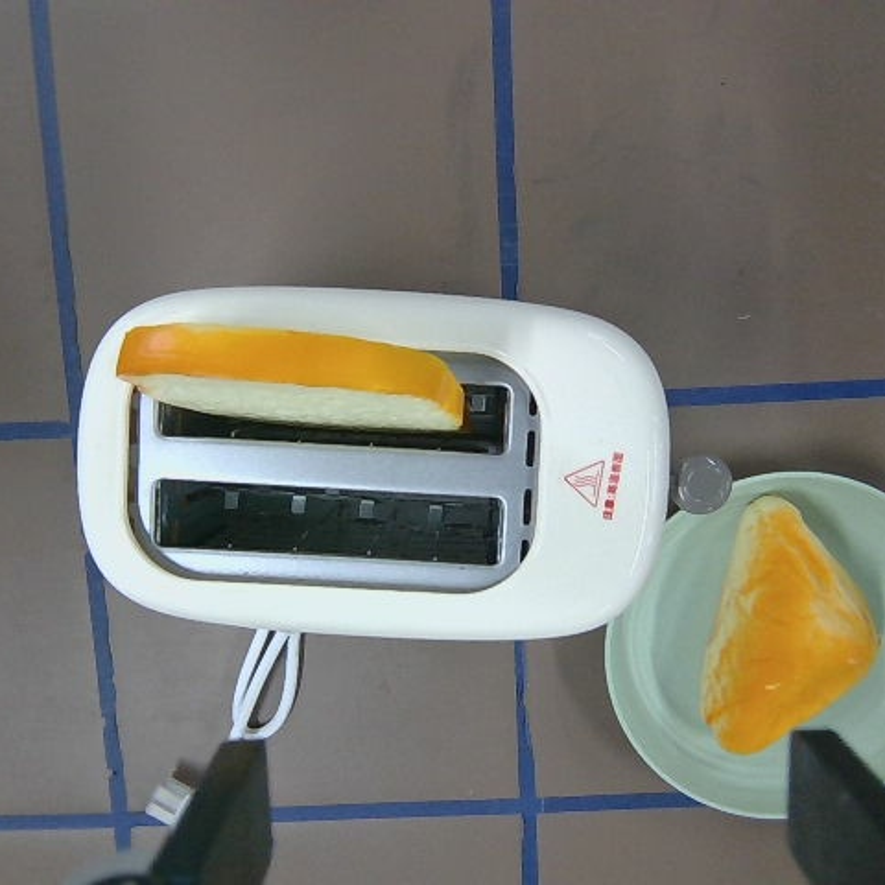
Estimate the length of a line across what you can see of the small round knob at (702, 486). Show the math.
True size ≈ 2.3 cm
Edges: (702, 456), (702, 513)
Apparent size = 513 - 456 = 57 px
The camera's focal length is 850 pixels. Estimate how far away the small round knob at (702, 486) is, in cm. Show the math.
Distance from the camera = focal length × true size / apparent size = 850 × 2.3 / 57 = 34.3 cm
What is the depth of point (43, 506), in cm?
49.1
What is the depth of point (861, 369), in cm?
47.3
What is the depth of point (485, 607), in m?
0.320
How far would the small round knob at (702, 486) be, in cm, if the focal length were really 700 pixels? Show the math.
Distance from the camera = focal length × true size / apparent size = 700 × 2.3 / 57 = 28.2 cm
